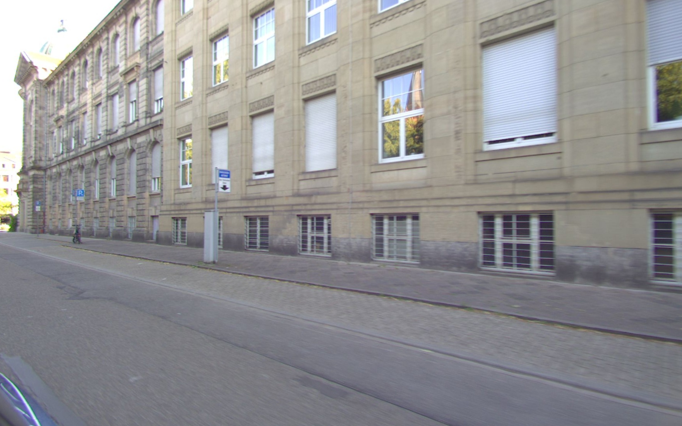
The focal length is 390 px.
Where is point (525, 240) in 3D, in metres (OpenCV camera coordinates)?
(4.23, 0.61, 9.01)

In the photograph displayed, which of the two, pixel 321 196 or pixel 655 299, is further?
pixel 321 196

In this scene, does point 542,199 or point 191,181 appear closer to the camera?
point 542,199

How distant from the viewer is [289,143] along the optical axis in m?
14.3

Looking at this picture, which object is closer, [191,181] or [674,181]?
[674,181]

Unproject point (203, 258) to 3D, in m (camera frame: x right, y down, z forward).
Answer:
(-5.32, 1.72, 14.84)

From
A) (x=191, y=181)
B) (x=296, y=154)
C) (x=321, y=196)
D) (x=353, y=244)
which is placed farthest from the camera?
(x=191, y=181)

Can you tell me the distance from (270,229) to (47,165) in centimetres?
3747

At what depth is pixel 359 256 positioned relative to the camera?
11856mm

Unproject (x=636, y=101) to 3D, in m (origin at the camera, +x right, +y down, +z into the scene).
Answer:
(5.77, -2.12, 7.70)

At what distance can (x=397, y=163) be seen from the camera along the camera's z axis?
1132 cm

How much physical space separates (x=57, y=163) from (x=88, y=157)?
9.88m

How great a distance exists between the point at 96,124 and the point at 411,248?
29827mm

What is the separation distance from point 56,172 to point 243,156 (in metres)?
30.9

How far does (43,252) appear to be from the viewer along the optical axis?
797 inches

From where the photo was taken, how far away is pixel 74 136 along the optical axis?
33.0 m

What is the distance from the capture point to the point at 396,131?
13958 millimetres

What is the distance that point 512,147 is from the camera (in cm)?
949

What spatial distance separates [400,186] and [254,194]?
23.0ft

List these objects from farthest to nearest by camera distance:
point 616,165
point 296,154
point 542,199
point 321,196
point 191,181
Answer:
point 191,181, point 296,154, point 321,196, point 542,199, point 616,165

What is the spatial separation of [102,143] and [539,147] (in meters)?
29.7

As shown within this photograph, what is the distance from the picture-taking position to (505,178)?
936cm

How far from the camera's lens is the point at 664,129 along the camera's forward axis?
768 centimetres
